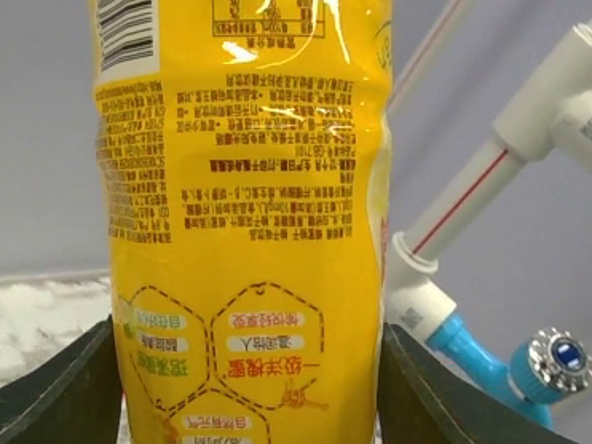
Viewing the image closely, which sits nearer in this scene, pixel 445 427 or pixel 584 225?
pixel 445 427

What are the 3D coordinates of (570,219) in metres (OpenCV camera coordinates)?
(0.348, -0.002, 0.802)

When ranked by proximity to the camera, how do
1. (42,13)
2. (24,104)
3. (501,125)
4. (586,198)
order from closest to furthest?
(501,125) → (42,13) → (24,104) → (586,198)

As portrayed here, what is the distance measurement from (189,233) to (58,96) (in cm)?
62.1

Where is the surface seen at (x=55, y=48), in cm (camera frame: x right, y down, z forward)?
(-24.1, -17.3, 62.6)

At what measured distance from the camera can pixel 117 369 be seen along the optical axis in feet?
0.427

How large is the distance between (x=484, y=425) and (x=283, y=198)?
0.050m

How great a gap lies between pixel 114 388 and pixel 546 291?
2.585 feet

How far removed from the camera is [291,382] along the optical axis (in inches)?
4.54

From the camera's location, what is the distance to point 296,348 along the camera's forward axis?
0.114m

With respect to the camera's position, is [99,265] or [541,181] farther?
[99,265]

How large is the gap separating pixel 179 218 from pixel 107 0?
43mm

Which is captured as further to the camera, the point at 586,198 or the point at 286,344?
the point at 586,198

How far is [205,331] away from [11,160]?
0.664 m

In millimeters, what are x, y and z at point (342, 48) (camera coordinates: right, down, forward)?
(8, -31, 114)

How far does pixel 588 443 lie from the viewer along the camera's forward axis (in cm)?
79.9

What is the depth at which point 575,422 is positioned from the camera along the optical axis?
81.0 centimetres

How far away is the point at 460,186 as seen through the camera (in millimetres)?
356

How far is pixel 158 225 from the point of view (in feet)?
0.370

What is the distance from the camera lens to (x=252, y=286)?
11.1 cm

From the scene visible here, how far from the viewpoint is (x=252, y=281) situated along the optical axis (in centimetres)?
11.1

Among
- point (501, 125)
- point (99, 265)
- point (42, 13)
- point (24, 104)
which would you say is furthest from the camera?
point (99, 265)

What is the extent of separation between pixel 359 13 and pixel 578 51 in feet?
0.753
